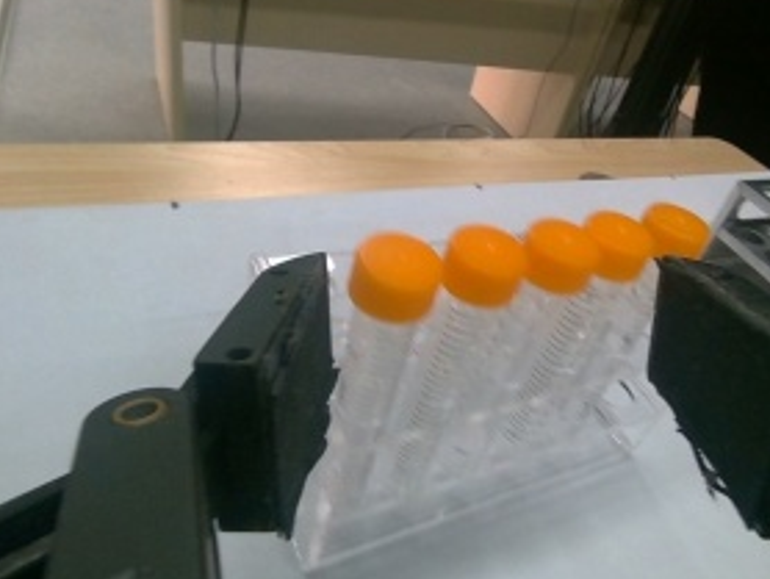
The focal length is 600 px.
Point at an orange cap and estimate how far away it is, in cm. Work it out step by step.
Position in the image: (394, 283)
Endpoints: (352, 267), (435, 288)
Span in the image = √((435 - 352)² + (288 - 267)²) = 86 px
True span ≈ 1.9 cm
Depth = focal length × true span / span in the image = 600 × 1.9 / 86 = 13.3 cm
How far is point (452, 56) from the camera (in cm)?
161.9
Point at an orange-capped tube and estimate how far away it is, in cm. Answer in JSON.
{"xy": [679, 228], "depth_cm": 18.2}
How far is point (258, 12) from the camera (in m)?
1.359
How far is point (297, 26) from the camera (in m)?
1.414
